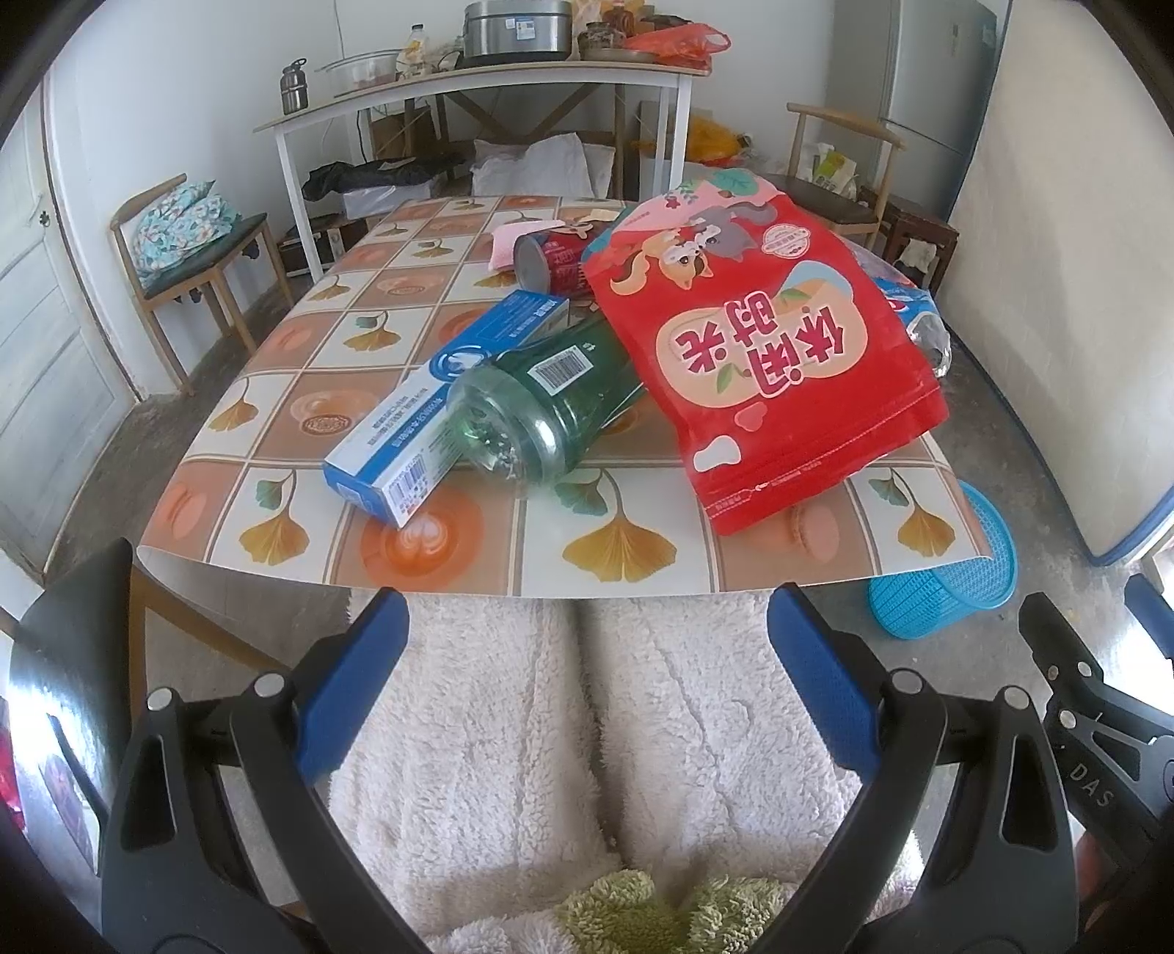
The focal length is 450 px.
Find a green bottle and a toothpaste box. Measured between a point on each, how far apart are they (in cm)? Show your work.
Green bottle: at (544, 412), depth ≈ 18.9 cm
Toothpaste box: at (441, 412), depth ≈ 22.1 cm
Gap across the image ≈ 5.7 cm
Depth gap = 22.1 - 18.9 = 3.2 cm
Total distance = √(gap across the image² + depth gap²) = √(5.7² + 3.2²) = 6.5 cm
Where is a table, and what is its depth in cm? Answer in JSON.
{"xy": [470, 573], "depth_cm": 19.8}
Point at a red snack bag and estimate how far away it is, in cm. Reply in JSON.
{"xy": [764, 346], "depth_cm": 19.7}
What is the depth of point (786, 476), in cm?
19.6
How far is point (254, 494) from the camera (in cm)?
22.1
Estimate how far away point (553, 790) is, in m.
0.177
